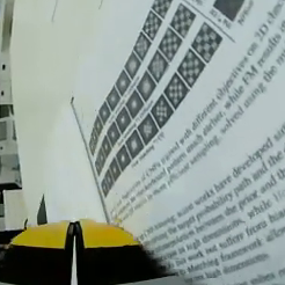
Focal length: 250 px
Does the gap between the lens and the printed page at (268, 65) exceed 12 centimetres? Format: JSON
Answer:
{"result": false}
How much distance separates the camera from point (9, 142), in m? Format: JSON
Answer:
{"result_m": 2.931}
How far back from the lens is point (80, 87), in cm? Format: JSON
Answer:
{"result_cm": 14.7}
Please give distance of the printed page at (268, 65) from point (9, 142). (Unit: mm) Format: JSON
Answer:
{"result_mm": 3392}
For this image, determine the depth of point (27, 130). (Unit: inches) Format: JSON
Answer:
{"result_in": 16.6}
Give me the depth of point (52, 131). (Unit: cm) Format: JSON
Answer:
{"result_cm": 24.5}
